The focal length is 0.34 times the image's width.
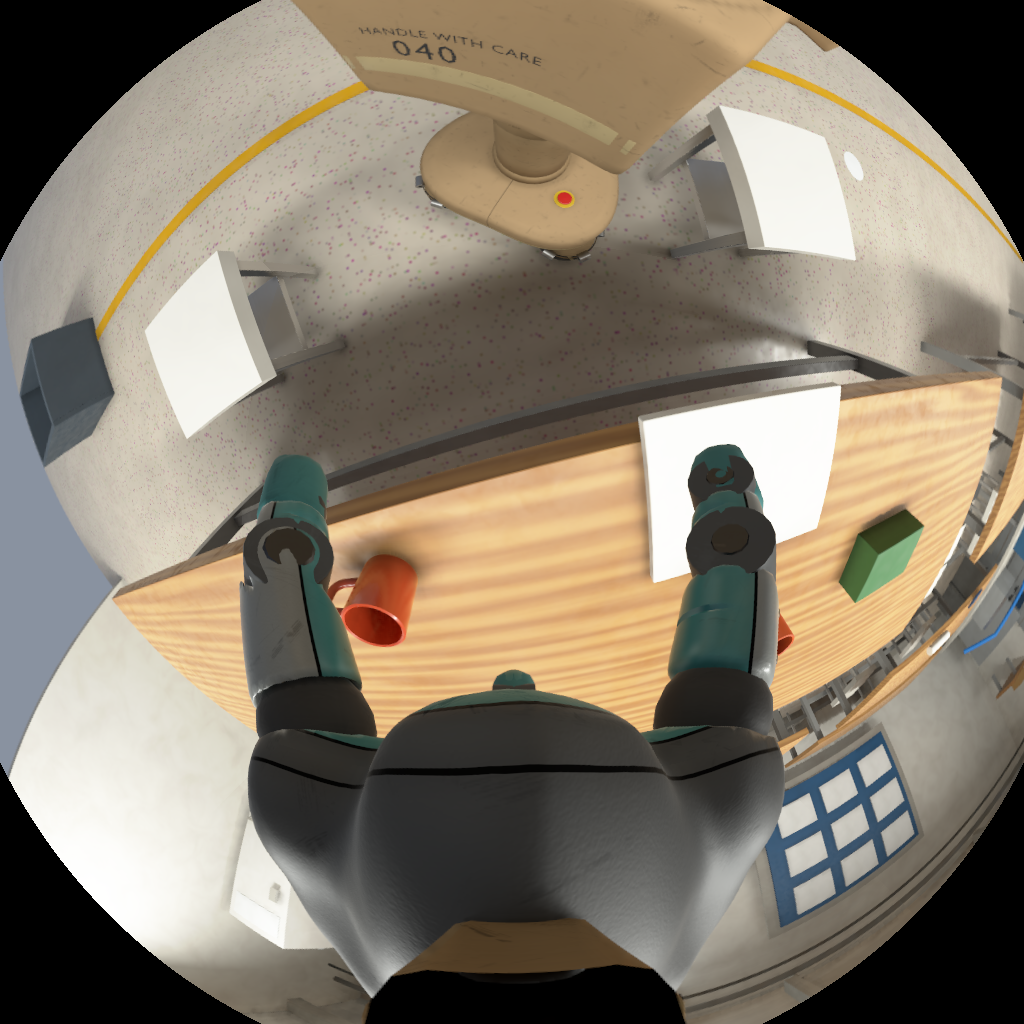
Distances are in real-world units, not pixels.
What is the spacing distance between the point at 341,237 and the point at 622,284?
895 mm

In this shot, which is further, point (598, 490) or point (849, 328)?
point (849, 328)

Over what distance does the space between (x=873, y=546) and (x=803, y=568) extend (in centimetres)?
14.7

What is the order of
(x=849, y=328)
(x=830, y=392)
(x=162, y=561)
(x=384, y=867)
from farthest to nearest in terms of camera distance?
(x=162, y=561), (x=849, y=328), (x=830, y=392), (x=384, y=867)

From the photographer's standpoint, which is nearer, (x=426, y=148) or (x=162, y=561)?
(x=426, y=148)

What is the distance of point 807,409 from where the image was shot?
253mm

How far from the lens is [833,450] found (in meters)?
0.276

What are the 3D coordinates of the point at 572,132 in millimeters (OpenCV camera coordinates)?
(62, -388, 191)

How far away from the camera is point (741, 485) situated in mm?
78

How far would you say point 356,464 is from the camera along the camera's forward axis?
92.2 centimetres

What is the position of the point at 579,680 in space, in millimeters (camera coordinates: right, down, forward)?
(112, 281, 518)

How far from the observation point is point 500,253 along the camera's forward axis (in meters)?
0.810

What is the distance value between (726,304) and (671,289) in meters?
0.220

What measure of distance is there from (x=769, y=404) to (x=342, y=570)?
50.2 centimetres

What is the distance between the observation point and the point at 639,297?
2.869 ft

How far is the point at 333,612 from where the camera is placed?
0.213 feet

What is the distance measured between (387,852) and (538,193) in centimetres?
90.6

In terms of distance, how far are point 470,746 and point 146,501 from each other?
99.13 inches

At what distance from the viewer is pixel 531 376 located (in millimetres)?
1025

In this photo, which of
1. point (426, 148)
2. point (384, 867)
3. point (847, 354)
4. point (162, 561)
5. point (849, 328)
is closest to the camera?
point (384, 867)

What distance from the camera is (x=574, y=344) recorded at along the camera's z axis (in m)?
0.967

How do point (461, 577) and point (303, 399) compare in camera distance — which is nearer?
point (461, 577)

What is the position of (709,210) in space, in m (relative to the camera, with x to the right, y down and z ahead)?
(0.520, -0.793, 0.545)
